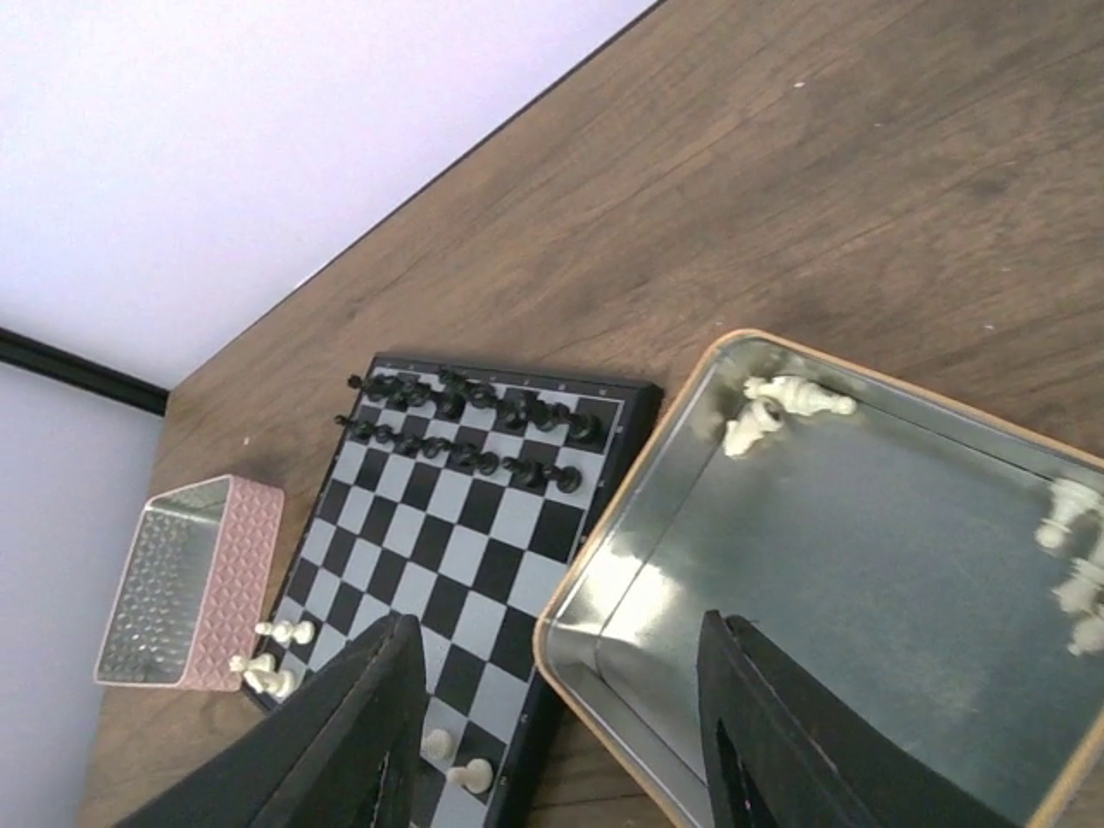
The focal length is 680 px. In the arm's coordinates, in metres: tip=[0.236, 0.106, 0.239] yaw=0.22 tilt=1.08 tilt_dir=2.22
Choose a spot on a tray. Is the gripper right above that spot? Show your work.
Tray: at (868, 533)
Where the gripper would land: (925, 729)
Offset right in the picture ≈ -0.004 m
Offset up in the picture ≈ 0.077 m
Picture right, in the arm's axes = (cos(yaw), sin(yaw)) = (cos(0.22), sin(0.22)) = (0.976, 0.218)
Picture up, in the arm's axes = (-sin(yaw), cos(yaw)) = (-0.218, 0.976)
Move = offset right × picture right + offset up × picture up = -0.004 × (0.976, 0.218) + 0.077 × (-0.218, 0.976) = (-0.021, 0.074) m
Target = tip + move = (0.236, 0.106) + (-0.021, 0.074) = (0.215, 0.180) m
Distance to move = √((-0.021)² + 0.074²) = 0.077 m
Lined up (within 0.02 m)? 0.077 ≥ 0.02, so no
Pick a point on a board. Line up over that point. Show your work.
Board: at (442, 542)
Where the gripper would land: (925, 729)
Offset right in the picture ≈ -0.251 m
Offset up in the picture ≈ 0.116 m
Picture right, in the arm's axes = (cos(yaw), sin(yaw)) = (cos(0.22), sin(0.22)) = (0.976, 0.218)
Picture up, in the arm's axes = (-sin(yaw), cos(yaw)) = (-0.218, 0.976)
Move = offset right × picture right + offset up × picture up = -0.251 × (0.976, 0.218) + 0.116 × (-0.218, 0.976) = (-0.270, 0.058) m
Target = tip + move = (0.236, 0.106) + (-0.270, 0.058) = (-0.034, 0.164) m
Distance to move = √((-0.270)² + 0.058²) = 0.276 m
Lined up before the move (within 0.02 m)? 0.276 ≥ 0.02, so no
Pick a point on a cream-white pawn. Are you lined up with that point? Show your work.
Cream-white pawn: at (476, 775)
Where the gripper would land: (925, 729)
Offset right in the picture ≈ -0.211 m
Offset up in the picture ≈ -0.016 m
Picture right, in the arm's axes = (cos(yaw), sin(yaw)) = (cos(0.22), sin(0.22)) = (0.976, 0.218)
Picture up, in the arm's axes = (-sin(yaw), cos(yaw)) = (-0.218, 0.976)
Move = offset right × picture right + offset up × picture up = -0.211 × (0.976, 0.218) + (-0.016) × (-0.218, 0.976) = (-0.202, -0.062) m
Target = tip + move = (0.236, 0.106) + (-0.202, -0.062) = (0.034, 0.044) m
Distance to move = √((-0.202)² + (-0.062)²) = 0.211 m
Lined up (within 0.02 m)? 0.211 ≥ 0.02, so no
